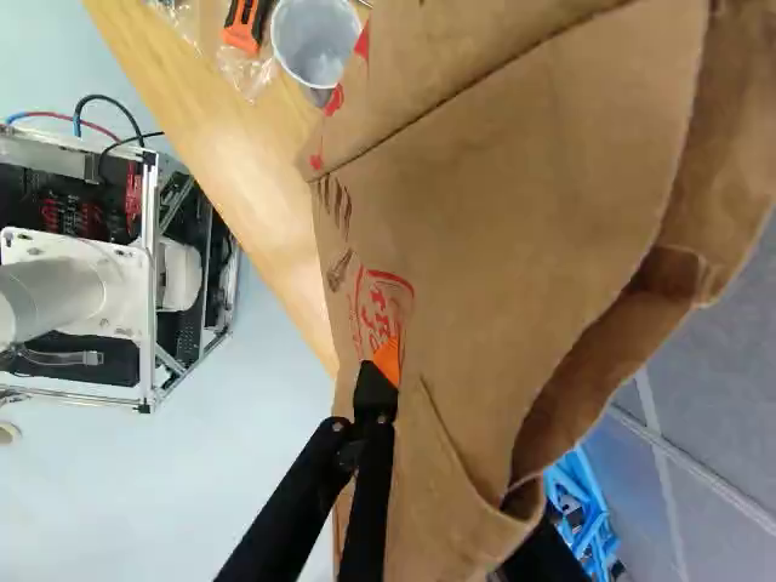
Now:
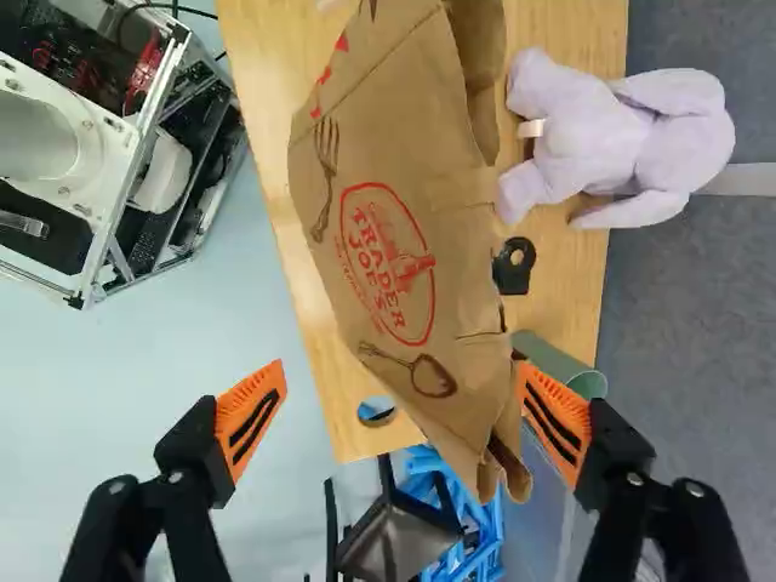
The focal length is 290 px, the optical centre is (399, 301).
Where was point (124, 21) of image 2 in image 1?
[101, 163]
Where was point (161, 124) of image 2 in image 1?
[163, 234]
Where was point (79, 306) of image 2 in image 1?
[147, 410]
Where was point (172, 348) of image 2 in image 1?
[238, 415]
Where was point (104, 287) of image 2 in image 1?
[164, 387]
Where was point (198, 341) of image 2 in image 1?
[257, 402]
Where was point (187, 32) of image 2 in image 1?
[154, 154]
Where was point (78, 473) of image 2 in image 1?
[194, 548]
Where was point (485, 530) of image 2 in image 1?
[587, 505]
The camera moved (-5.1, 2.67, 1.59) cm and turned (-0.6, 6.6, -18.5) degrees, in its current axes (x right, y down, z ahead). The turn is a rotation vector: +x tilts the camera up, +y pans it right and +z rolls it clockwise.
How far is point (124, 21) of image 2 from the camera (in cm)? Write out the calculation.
In image 1: (101, 163)
Lens distortion: too large to triangulate
Depth by eye: about 46.9 cm
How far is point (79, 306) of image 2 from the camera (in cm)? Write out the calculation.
In image 1: (147, 410)
Lens distortion: too large to triangulate
Depth by eye: about 54.5 cm
